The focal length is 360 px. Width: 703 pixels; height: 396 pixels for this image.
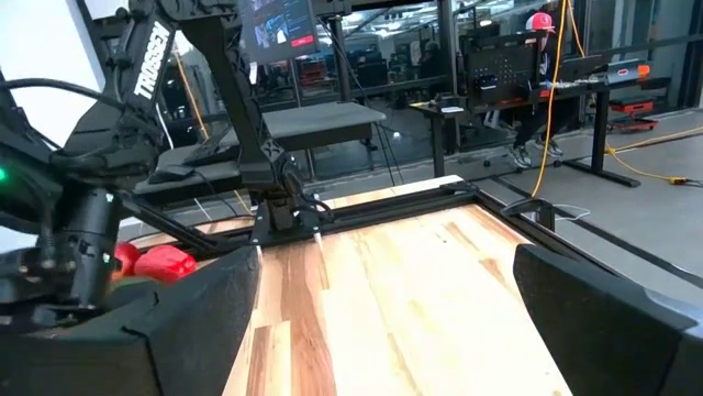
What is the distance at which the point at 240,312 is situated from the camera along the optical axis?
0.302ft

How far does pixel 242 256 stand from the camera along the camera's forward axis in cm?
9.6

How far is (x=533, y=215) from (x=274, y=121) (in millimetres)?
870

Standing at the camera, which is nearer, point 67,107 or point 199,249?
point 199,249

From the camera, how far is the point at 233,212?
91.1 centimetres

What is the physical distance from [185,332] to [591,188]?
319.8cm

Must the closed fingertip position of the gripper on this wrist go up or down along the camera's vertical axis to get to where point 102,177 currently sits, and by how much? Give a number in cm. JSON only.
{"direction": "up", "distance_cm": 3.6}

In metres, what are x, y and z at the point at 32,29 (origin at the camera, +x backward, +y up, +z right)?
(-2.579, 1.231, -2.397)

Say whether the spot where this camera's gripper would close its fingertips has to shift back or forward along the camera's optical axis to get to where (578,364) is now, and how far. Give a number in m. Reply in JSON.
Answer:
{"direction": "back", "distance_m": 0.028}

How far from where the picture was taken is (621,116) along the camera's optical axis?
3.82m

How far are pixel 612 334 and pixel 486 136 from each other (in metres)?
3.76

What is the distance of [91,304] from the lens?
0.27 metres

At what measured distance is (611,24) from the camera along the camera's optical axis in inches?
141.07

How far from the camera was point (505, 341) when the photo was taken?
1.175 feet

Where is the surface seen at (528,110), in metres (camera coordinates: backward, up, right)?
(-2.588, 0.636, 1.238)

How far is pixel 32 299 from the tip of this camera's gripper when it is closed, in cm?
28.6

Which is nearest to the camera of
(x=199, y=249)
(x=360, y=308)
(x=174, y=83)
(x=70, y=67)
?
(x=360, y=308)

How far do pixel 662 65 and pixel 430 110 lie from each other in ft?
10.62

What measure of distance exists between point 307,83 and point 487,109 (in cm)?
170.5

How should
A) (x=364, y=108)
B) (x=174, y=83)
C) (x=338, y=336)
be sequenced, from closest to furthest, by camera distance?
(x=338, y=336) → (x=364, y=108) → (x=174, y=83)

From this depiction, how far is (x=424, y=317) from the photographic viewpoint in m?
0.41

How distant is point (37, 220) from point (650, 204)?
9.827ft

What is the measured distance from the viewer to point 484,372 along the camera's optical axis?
0.33 meters

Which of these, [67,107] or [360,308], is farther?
[67,107]

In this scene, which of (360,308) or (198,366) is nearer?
(198,366)

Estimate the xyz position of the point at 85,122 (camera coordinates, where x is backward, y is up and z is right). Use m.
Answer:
(-0.332, 0.071, -0.259)

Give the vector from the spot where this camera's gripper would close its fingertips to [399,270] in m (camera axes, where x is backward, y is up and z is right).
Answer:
(-0.400, -0.085, 0.046)
